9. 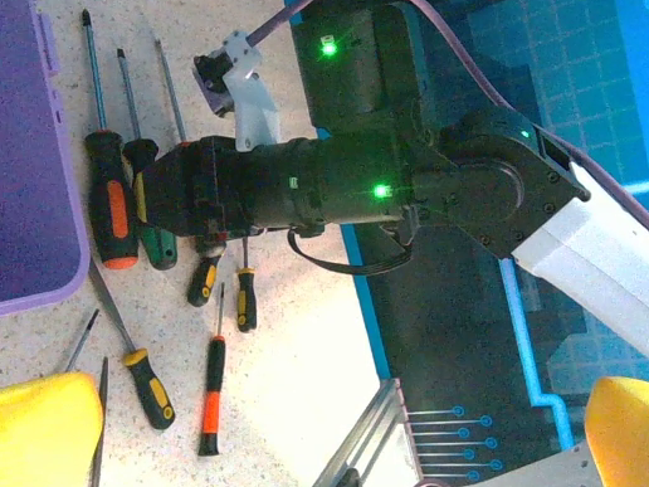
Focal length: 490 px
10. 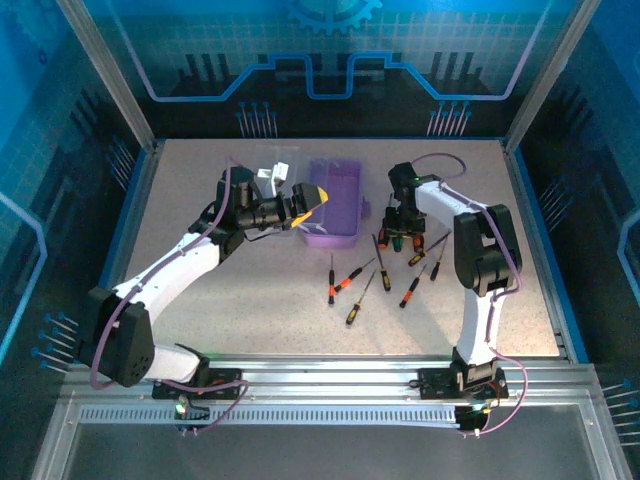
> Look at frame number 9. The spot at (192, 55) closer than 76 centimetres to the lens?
yes
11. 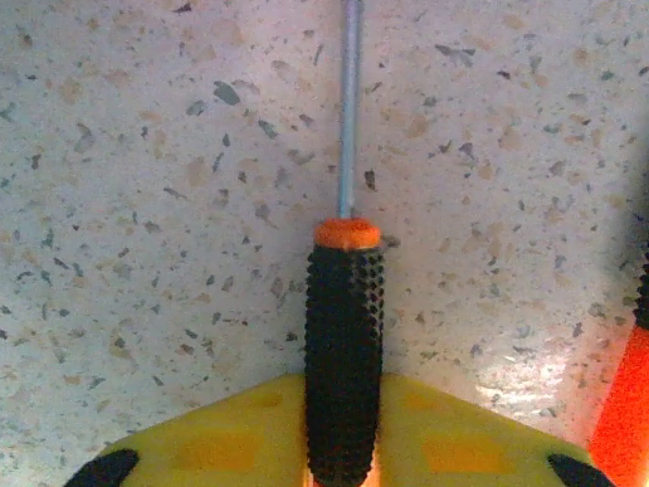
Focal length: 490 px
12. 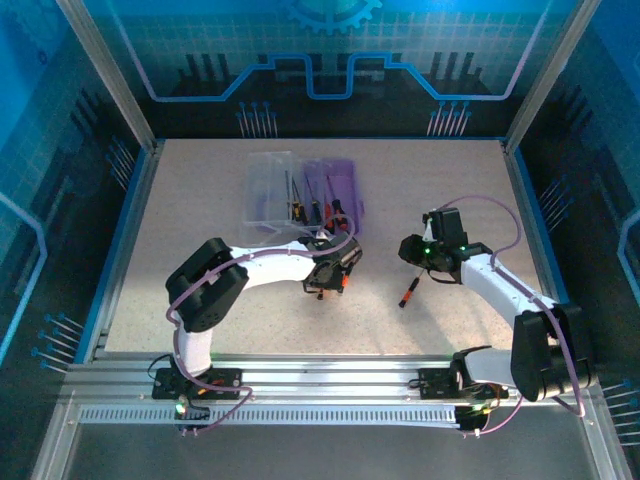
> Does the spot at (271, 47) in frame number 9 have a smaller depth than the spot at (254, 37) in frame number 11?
no
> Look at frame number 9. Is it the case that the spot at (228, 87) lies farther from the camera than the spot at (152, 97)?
no
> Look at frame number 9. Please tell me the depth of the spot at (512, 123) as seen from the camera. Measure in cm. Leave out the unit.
25.8
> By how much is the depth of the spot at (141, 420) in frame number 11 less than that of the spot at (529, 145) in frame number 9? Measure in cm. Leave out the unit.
15.0
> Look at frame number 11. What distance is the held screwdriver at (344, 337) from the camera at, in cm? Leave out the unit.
8.0
